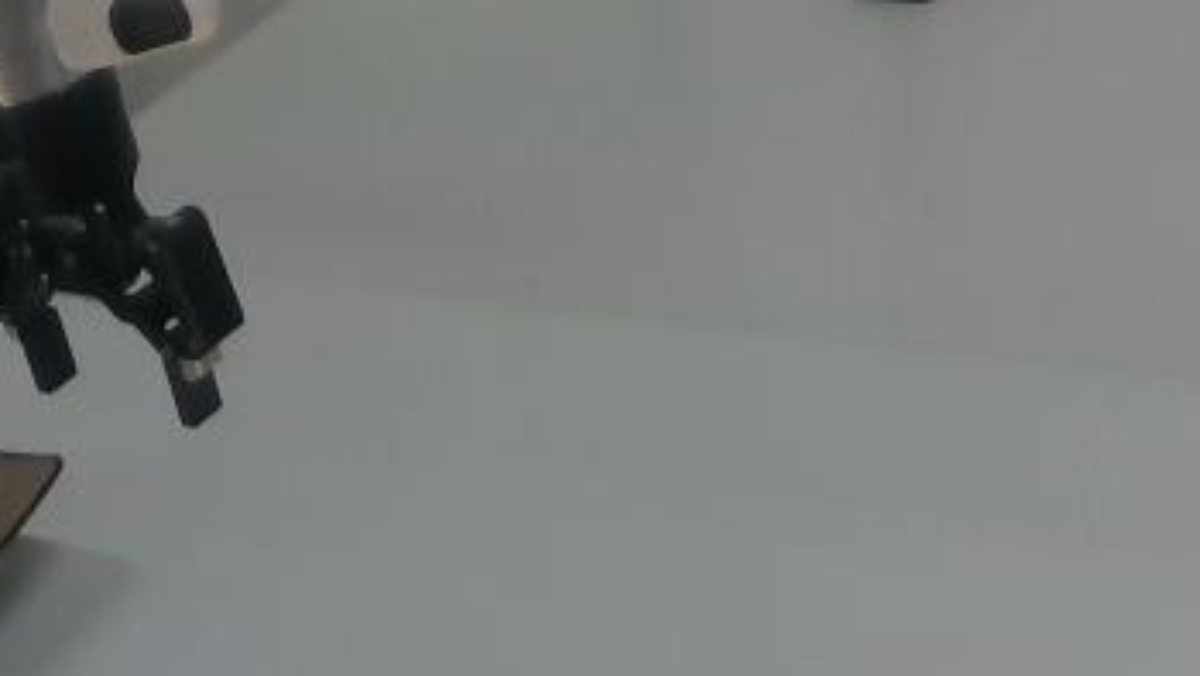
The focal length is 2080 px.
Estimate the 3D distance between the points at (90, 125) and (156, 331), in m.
0.10
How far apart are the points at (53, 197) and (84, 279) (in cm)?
4.7
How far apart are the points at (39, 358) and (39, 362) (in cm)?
0.2
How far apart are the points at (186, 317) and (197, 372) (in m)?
0.04
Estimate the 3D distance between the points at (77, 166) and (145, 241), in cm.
4.2
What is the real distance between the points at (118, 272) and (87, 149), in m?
0.06
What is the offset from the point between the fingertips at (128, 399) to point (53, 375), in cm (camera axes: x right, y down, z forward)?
-3.8, -1.1, 1.7
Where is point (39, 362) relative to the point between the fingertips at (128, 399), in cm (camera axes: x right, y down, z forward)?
-4.3, -1.8, 0.9
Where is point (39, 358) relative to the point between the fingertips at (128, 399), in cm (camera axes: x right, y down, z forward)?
-4.3, -1.9, 0.8
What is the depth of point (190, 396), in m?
0.93
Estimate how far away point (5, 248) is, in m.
0.97
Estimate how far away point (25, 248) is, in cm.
91.0
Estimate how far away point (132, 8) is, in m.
0.84
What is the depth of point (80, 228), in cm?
89.4
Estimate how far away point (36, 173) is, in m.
0.86
